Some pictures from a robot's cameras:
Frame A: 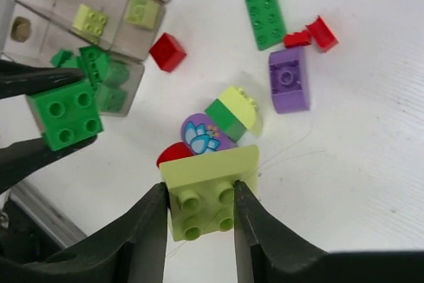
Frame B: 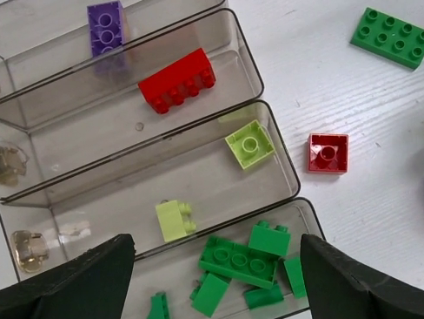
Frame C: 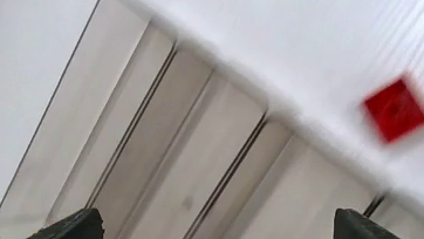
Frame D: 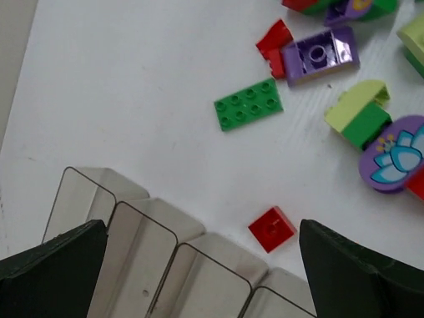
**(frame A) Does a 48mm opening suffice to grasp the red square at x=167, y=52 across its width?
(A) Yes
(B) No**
A

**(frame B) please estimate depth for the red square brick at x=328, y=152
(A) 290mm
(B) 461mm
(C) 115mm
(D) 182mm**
A

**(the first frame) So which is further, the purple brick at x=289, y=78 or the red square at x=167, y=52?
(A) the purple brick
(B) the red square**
B

